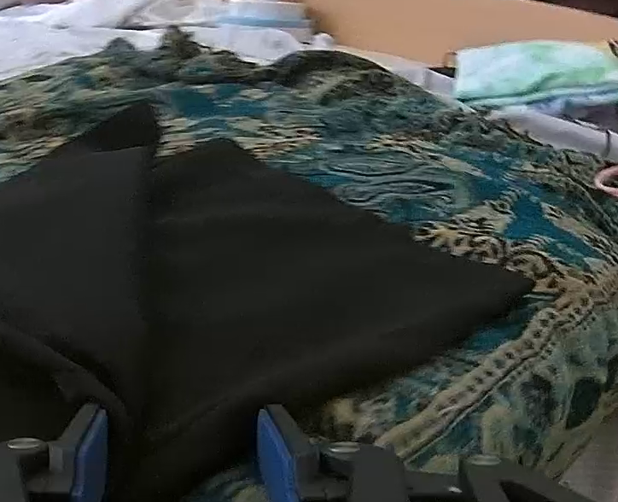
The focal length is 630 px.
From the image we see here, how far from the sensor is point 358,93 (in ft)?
1.640

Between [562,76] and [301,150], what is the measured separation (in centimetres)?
27.7

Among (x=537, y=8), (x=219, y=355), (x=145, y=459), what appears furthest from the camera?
(x=537, y=8)

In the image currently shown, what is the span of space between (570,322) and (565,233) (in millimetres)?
93

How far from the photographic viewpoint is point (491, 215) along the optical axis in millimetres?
310

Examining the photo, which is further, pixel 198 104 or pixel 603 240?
pixel 198 104

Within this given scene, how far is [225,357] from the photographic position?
16.9 cm

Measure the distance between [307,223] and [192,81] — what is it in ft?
0.992

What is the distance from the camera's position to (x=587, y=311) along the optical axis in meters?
0.237

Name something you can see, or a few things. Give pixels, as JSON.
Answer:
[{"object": "pant legs", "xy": [52, 275]}]

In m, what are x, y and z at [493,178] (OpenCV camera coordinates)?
(0.108, -0.042, 0.361)

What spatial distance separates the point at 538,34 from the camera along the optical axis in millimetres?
718

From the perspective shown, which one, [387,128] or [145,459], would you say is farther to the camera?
[387,128]

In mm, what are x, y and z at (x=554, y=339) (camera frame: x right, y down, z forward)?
(88, 30, 214)

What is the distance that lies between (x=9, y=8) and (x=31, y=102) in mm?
1269

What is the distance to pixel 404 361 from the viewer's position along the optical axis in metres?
0.192

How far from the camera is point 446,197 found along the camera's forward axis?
0.325m

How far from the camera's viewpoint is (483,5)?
754mm
